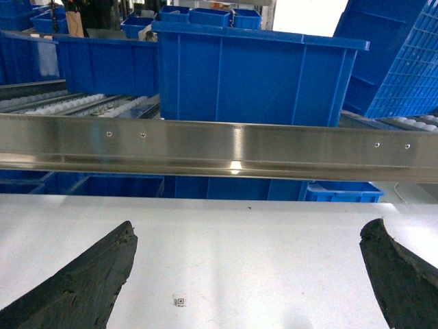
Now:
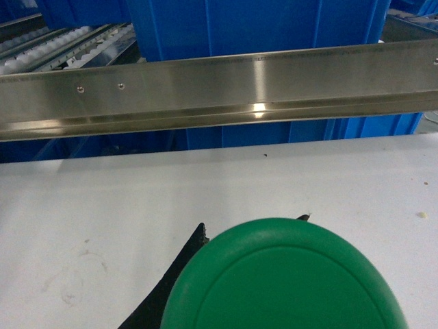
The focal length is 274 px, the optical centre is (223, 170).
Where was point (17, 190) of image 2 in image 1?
[19, 217]
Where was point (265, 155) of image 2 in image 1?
[249, 207]
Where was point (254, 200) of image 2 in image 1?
[239, 241]
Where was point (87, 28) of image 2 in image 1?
[102, 95]
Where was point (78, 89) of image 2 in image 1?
[107, 133]
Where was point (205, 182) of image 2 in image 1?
[197, 224]
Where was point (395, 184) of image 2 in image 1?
[355, 238]
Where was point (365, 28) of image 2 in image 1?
[327, 117]
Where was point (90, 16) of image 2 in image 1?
[107, 87]
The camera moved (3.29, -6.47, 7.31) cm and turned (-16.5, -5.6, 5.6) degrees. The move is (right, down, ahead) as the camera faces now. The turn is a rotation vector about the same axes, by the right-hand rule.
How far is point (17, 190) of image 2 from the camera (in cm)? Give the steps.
Same point in image 1: (19, 217)
Lens distortion: small
Corrected for the turn = (19, 217) rotated by (16.5, 5.6, -5.6) degrees = (62, 154)
Shift in x = 62 − 17 = 45 px
Pixels from centre = 62 − 223 = -161 px
Depth = (focal length × move right − pixels from centre × move ahead) ÷ shift = (274 × 3.29 − (-161) × 7.31) ÷ 45 = (901.46 − (-1176.91)) ÷ 45 = 2078.37 ÷ 45 = 46.2 cm
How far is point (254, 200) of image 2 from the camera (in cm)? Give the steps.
Same point in image 1: (239, 241)
Lens distortion: small
Corrected for the turn = (239, 241) rotated by (16.5, 5.6, -5.6) degrees = (268, 158)
Shift in y = 158 − 200 = -42 px
Pixels from centre = 158 − 170 = -12 px
Depth = (focal length × move down − pixels from centre × move ahead) ÷ shift = (274 × (-6.47) − (-12) × 7.31) ÷ (-42) = (-1772.78 − (-87.72)) ÷ (-42) = -1685.06 ÷ (-42) = 40.1 cm
